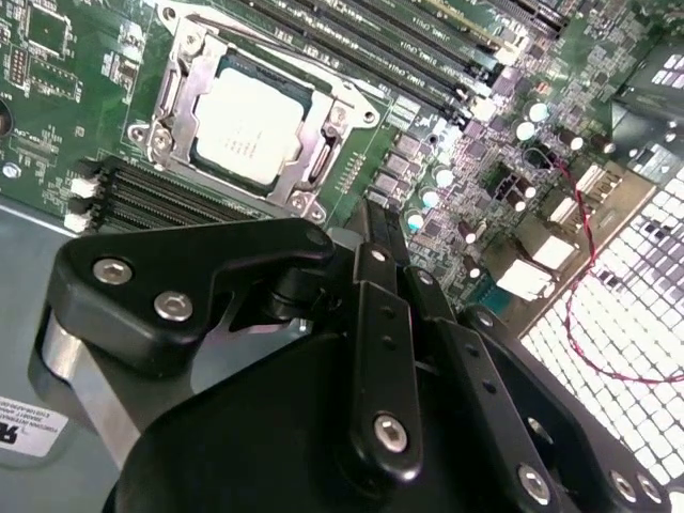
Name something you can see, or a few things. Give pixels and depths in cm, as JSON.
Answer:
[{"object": "green board", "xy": [63, 64], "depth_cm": 18.4}]

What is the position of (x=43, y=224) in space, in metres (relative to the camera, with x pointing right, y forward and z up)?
(-0.154, 0.216, 0.015)

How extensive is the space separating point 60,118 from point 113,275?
0.557ft

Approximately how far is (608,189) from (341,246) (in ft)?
0.478

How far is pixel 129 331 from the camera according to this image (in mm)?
66

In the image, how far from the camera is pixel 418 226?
8.37 inches

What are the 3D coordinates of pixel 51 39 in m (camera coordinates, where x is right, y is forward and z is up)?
(-0.124, 0.179, 0.092)

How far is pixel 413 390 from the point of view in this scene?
0.073m

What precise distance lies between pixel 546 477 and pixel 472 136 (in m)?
0.145

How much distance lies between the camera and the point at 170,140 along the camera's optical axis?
0.636ft

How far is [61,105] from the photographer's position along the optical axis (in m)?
0.193

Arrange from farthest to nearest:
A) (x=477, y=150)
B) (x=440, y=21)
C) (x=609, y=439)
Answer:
(x=477, y=150) > (x=440, y=21) > (x=609, y=439)

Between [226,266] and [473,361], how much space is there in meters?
0.055

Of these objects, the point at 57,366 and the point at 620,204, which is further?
the point at 620,204

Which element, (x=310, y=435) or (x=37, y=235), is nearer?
(x=310, y=435)

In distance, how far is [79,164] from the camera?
0.188m

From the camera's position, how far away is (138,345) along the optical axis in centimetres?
6.7

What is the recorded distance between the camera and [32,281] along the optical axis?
18.6 centimetres
